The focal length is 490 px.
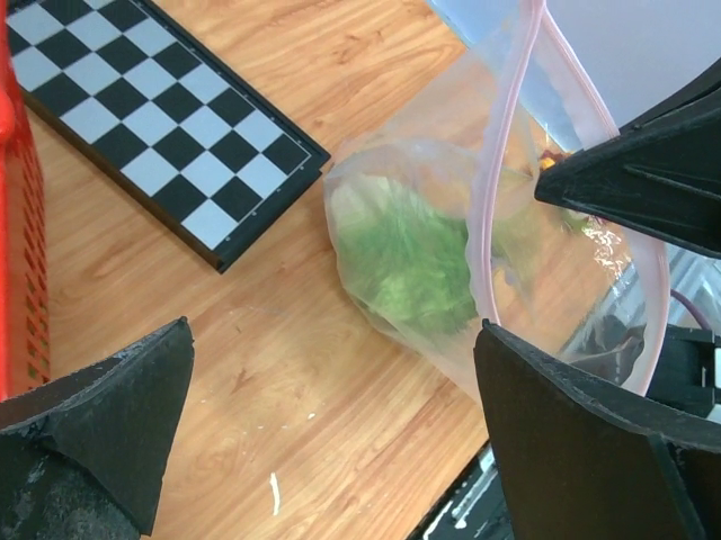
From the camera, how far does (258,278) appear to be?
46.6 centimetres

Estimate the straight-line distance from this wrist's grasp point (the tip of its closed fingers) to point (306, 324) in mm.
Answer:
323

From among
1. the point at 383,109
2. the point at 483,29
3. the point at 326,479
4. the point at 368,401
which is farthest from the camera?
the point at 483,29

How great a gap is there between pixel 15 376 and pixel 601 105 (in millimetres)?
266

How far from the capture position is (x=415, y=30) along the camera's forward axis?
2.114 feet

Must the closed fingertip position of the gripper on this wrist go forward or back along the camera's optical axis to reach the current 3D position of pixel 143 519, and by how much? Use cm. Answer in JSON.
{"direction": "back", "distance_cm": 4.2}

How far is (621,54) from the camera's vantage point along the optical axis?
2.005ft

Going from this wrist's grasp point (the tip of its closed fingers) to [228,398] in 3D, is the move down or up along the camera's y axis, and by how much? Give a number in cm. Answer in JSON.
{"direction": "down", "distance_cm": 9.5}

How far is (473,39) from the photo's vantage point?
2.357 ft

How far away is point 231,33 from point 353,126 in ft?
0.573

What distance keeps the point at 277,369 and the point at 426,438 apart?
6.22 inches

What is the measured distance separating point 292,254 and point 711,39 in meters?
0.510

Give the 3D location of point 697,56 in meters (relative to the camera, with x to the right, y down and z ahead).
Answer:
(0.377, -0.239, 0.560)

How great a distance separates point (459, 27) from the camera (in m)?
0.710

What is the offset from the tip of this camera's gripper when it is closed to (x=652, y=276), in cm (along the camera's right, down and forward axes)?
(14.2, -1.6, 7.9)

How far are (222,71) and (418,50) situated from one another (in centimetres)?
27.4

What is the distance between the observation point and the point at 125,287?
424mm

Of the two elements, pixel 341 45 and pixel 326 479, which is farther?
pixel 341 45

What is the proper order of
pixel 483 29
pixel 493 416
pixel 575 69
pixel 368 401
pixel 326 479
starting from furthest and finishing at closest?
pixel 483 29 > pixel 368 401 > pixel 326 479 > pixel 575 69 > pixel 493 416

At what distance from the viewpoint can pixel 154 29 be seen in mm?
476

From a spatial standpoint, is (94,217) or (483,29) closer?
(94,217)

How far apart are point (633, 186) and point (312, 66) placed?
448 millimetres

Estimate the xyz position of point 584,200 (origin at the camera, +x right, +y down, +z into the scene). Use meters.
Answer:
(0.099, -0.031, 0.220)

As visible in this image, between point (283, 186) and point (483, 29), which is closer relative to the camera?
point (283, 186)

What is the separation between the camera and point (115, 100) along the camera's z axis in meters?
0.437

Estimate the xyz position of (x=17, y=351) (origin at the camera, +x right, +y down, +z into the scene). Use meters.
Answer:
(-0.147, 0.035, 0.200)

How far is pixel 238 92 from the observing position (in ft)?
1.584
